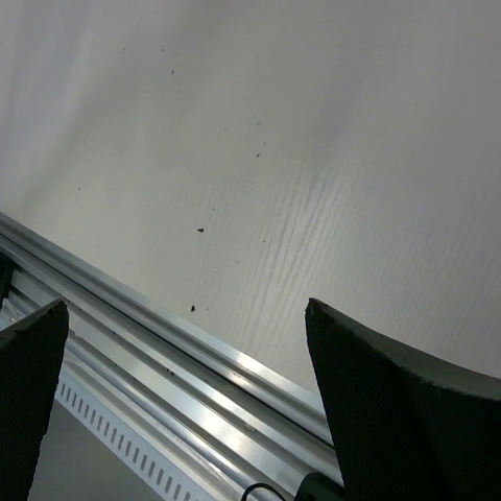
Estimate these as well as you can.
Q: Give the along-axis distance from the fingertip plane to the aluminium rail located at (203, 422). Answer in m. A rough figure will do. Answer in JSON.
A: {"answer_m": 0.04}
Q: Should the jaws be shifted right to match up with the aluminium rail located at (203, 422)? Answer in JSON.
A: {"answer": true}
